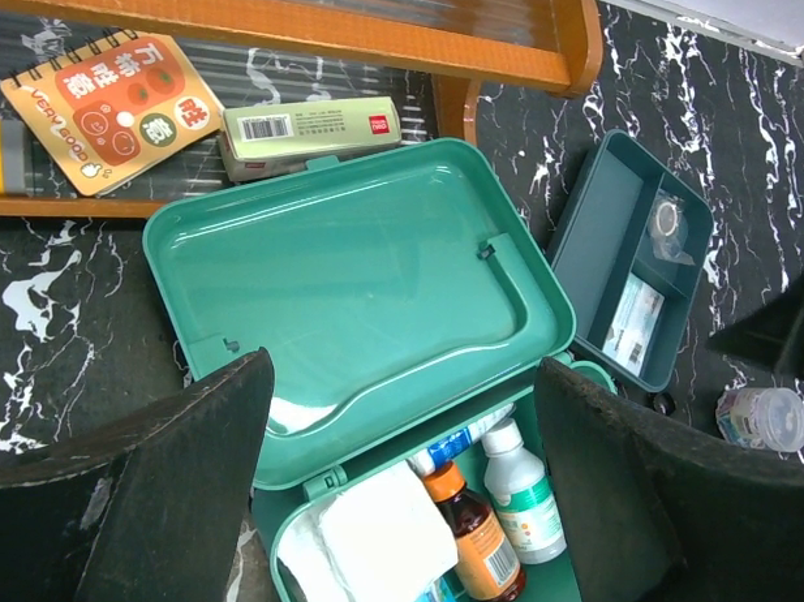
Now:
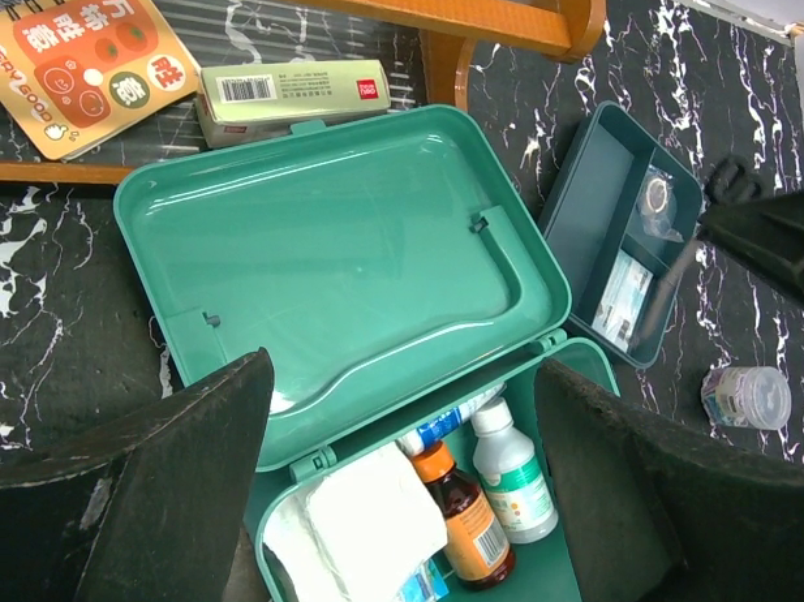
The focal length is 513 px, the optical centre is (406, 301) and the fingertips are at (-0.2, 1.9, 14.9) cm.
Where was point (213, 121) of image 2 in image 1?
[234, 158]
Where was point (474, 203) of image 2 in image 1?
[482, 231]
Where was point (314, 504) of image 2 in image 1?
[326, 522]
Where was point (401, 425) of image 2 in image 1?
[411, 445]
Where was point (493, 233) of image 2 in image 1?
[499, 260]
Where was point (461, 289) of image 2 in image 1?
[470, 314]
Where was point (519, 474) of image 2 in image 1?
[529, 495]
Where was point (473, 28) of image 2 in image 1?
[476, 70]
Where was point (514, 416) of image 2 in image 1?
[523, 437]
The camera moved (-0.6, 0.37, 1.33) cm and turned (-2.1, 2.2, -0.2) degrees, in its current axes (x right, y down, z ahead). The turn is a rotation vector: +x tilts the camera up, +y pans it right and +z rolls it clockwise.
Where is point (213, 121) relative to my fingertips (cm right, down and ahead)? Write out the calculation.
Match in image 1: (234, 158)
Lens distortion: small
Corrected for the turn = (234, 158) rotated by (2.1, -2.2, 0.2) degrees = (210, 135)
Parallax in y = 135 - 121 = 14 px
Pixels from centre = 135 - 301 = -166 px
Depth = (focal length · move down - pixels from centre · move ahead) / parallax = (513 · 0.37 - (-166) · 1.33) / 14 = (189.81 - (-220.78)) / 14 = 410.59 / 14 = 29.3 cm
Right of the camera ≈ -11.2 cm
Down from the camera ≈ -10.4 cm
From the fingertips = (right, down, depth) - fingertips = (-11.2, -10.4, 29.3) - (-0.2, 1.9, 14.9) = (-11.0, -12.3, 14.4) cm
Would closing now pinch that exact spot? no
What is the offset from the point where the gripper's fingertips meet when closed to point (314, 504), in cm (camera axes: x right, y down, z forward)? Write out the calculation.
Match in image 1: (326, 522)
Lens distortion: small
Corrected for the turn = (326, 522) rotated by (2.1, -2.2, 0.2) degrees = (306, 501)
Parallax in x = 306 - 314 = -8 px, too small to triangulate
Depth by eye ≈ 26.6 cm
Right of the camera = (x - centre x) · depth / focal length = (314 - 406) · 26.6 / 513 = -4.8 cm
Down from the camera = (y - centre y) · depth / focal length = (504 - 301) · 26.6 / 513 = 10.5 cm
From the fingertips = (right, down, depth) - fingertips = (-4.8, 10.5, 26.6) - (-0.2, 1.9, 14.9) = (-4.6, 8.6, 11.7) cm
Would closing now pinch that exact spot? no
